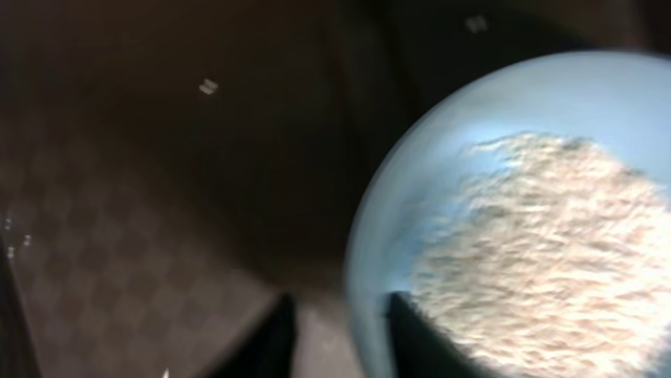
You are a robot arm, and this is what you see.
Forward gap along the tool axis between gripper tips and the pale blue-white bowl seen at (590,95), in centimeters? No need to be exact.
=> 5 centimeters
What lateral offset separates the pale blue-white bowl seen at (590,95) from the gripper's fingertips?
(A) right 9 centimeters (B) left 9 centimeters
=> A
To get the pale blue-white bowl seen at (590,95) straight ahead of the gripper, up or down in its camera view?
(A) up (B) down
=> A
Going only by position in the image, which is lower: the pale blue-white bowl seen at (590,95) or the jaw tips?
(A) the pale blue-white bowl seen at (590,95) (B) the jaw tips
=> B
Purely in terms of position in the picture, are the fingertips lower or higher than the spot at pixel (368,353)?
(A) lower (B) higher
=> B
